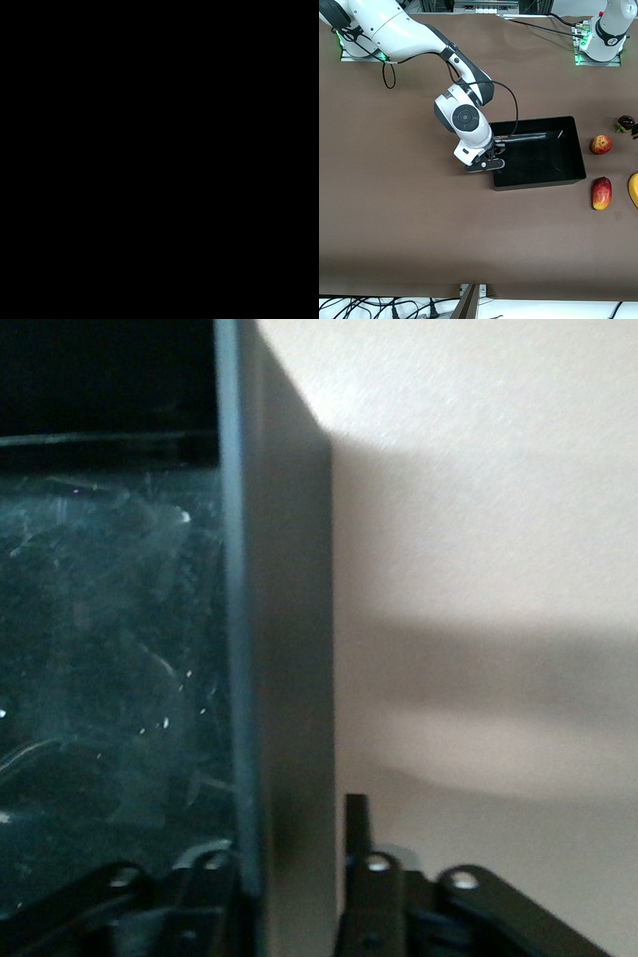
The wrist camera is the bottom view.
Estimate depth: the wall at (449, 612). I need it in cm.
about 17.7 cm

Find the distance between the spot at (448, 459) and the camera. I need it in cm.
about 16.9 cm

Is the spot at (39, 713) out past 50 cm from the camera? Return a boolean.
false

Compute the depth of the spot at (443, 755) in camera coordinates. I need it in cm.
about 18.5 cm

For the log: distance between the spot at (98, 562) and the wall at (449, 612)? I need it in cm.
about 13.5 cm

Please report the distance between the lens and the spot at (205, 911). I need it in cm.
about 9.6 cm

